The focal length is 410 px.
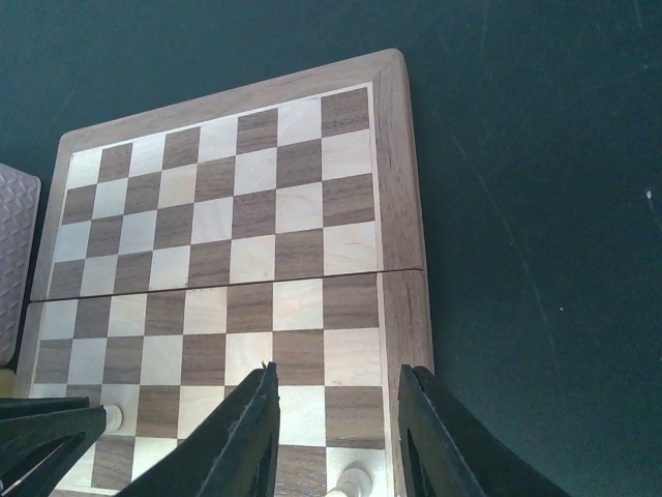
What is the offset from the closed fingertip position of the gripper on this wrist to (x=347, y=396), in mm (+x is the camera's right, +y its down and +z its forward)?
(8, 42, 112)

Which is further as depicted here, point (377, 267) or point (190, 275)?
point (190, 275)

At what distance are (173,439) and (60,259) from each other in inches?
6.48

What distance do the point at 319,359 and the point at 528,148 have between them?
6.68 inches

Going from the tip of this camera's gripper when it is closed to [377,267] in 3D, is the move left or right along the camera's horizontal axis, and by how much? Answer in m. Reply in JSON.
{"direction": "right", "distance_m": 0.024}

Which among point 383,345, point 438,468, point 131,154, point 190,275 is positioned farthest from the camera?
point 131,154

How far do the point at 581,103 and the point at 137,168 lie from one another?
296 millimetres

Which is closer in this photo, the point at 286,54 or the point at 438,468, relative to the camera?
the point at 438,468

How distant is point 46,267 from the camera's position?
0.30m

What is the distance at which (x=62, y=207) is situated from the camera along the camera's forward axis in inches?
12.38

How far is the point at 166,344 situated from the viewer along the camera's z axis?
25.1 centimetres

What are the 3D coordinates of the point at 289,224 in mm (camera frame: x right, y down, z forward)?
(-23, -15, 244)

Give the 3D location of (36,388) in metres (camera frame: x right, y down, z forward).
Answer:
(-0.200, 0.096, 0.276)

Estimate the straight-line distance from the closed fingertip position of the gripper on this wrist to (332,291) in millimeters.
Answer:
129

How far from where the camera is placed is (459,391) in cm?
21.3

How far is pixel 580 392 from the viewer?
19.6 centimetres

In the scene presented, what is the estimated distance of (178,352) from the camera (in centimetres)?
24.7

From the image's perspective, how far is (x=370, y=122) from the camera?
0.24 metres

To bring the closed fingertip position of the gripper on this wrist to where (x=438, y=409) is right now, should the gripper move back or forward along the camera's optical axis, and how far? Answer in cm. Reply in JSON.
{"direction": "back", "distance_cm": 2.6}

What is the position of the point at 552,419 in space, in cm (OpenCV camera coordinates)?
(11.1, 8.3, 19.6)

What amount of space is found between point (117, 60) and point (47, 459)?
1.113 feet

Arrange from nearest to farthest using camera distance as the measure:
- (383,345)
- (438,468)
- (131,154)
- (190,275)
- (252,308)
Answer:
1. (438,468)
2. (383,345)
3. (252,308)
4. (190,275)
5. (131,154)

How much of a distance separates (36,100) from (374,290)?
1.344ft

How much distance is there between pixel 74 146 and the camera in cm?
32.9

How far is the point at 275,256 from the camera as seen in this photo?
0.791 feet

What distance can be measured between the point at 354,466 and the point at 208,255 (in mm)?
148

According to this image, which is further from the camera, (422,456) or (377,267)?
(377,267)
